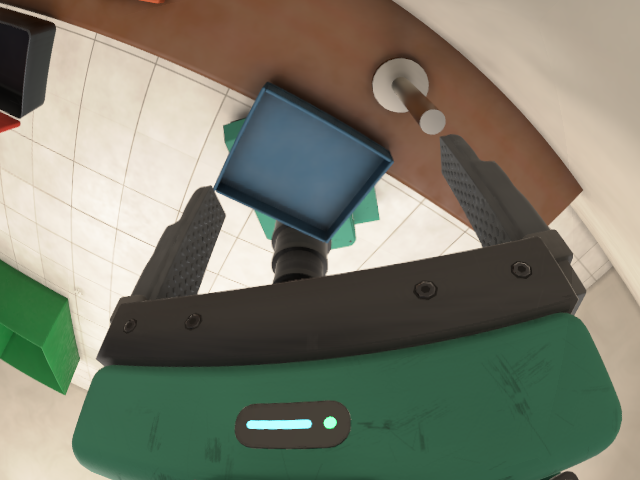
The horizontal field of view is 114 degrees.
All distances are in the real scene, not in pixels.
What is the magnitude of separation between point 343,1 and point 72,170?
155.1 cm

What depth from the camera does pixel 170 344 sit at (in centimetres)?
6.4

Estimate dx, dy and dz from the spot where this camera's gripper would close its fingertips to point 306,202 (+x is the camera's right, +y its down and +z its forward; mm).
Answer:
(-19, -16, 248)

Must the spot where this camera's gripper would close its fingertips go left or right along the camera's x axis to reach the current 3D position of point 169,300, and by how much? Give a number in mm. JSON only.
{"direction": "left", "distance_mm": 41}

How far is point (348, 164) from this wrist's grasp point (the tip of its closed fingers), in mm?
222

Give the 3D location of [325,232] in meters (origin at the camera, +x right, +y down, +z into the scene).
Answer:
(0.007, -0.010, 0.425)

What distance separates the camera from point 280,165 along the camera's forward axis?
364mm

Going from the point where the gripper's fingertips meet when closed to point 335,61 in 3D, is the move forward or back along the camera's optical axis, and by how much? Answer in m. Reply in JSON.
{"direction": "forward", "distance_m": 0.142}

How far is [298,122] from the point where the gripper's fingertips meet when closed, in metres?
0.205

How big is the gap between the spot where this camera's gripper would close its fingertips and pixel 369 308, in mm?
100

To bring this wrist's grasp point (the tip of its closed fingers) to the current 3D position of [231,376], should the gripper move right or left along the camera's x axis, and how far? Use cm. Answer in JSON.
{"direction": "left", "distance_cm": 1.9}

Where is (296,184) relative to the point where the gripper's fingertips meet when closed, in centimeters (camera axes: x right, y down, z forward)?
(-3.1, -3.6, 23.1)

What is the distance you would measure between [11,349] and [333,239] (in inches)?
142.26

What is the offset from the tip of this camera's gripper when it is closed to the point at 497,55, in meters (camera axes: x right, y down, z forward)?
(0.119, -0.096, 0.022)

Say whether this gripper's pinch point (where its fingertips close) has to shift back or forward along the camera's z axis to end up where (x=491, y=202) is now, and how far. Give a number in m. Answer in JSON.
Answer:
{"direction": "back", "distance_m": 0.057}

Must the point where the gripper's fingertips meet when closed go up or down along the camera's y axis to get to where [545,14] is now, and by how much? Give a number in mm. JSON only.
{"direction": "up", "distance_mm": 44}

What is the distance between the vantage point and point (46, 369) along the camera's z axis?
89.96 inches

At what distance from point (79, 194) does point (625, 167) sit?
1828 millimetres

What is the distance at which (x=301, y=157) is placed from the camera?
35.7cm

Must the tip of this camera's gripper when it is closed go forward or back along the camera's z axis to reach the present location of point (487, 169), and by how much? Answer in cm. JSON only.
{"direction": "back", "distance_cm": 4.5}
